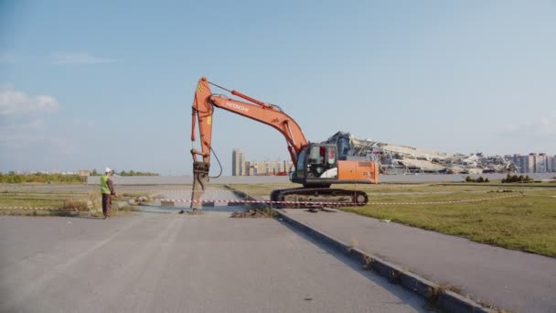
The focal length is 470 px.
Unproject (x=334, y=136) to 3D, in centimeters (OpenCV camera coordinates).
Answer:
(816, -285, 6775)

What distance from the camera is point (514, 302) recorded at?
5.42 m

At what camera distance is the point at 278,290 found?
6.49 meters

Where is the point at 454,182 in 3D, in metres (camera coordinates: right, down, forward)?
(22.07, 3.25, 58.22)

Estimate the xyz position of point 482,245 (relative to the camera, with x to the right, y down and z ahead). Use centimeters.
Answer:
(419, 183, 958)

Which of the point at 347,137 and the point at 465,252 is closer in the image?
the point at 465,252

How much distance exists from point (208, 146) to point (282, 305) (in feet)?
47.6

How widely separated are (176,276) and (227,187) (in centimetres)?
4303

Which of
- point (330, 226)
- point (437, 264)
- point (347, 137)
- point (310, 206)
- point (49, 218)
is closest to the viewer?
point (437, 264)

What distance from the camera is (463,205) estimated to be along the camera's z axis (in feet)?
64.2

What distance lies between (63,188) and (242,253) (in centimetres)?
3977

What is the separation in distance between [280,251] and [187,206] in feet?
48.0

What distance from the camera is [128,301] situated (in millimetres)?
5914

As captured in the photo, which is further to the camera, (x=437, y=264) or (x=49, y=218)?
(x=49, y=218)

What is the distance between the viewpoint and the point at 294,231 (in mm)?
13555

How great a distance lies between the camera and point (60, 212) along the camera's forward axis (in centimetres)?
1786

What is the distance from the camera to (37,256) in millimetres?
8961

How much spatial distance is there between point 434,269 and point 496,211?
34.1 feet

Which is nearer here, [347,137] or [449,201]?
[449,201]

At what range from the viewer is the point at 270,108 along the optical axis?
21.4 metres

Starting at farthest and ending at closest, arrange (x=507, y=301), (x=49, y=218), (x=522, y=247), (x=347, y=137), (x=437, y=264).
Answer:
(x=347, y=137) → (x=49, y=218) → (x=522, y=247) → (x=437, y=264) → (x=507, y=301)

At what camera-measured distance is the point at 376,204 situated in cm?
2166

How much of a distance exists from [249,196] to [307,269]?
21281mm
